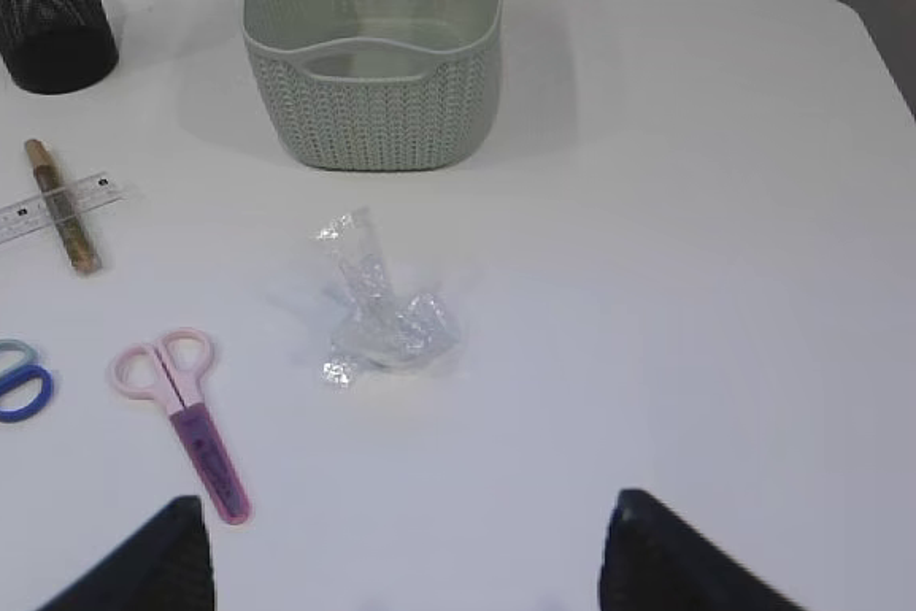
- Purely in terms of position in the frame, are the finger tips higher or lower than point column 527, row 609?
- In the frame, the finger tips appear higher than point column 527, row 609.
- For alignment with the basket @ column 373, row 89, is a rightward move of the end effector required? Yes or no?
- no
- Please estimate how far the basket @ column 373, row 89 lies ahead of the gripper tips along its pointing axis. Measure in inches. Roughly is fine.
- About 14 in.
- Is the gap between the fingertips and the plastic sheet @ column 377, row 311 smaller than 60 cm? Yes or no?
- yes
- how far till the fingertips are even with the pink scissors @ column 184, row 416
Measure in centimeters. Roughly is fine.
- I'd say 24 cm.
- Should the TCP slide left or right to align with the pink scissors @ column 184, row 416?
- Confirmed: left.
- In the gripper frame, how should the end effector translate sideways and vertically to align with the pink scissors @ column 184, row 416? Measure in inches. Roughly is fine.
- It's 4 in left and 5 in down in the gripper's frame.
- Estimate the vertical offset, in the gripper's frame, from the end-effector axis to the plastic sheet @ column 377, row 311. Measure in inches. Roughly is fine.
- For the arm to point straight at the plastic sheet @ column 377, row 311, its up/down shift in the gripper frame is 3 in down.
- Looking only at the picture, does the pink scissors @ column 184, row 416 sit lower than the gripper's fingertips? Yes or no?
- No.
